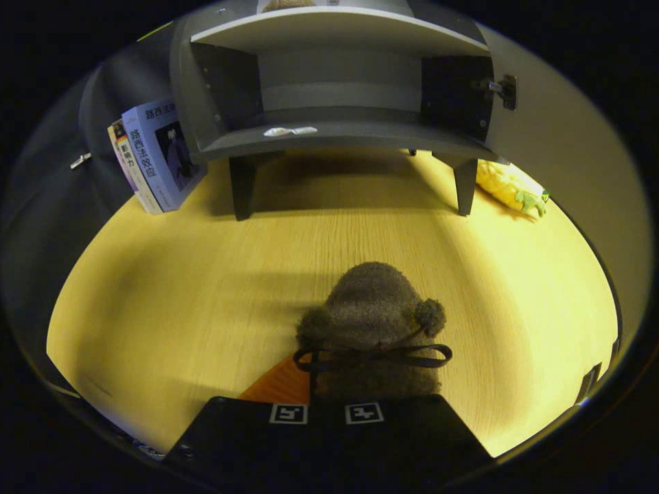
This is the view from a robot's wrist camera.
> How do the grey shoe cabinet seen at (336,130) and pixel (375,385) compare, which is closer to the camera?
Pixel (375,385).
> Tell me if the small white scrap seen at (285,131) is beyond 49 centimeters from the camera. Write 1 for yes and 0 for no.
0
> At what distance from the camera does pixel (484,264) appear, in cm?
23 centimeters.
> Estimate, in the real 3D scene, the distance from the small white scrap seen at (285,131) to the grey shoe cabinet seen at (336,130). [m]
0.06 meters.
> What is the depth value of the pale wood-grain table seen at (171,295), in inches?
8 inches.
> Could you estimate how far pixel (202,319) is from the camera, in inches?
8 inches.
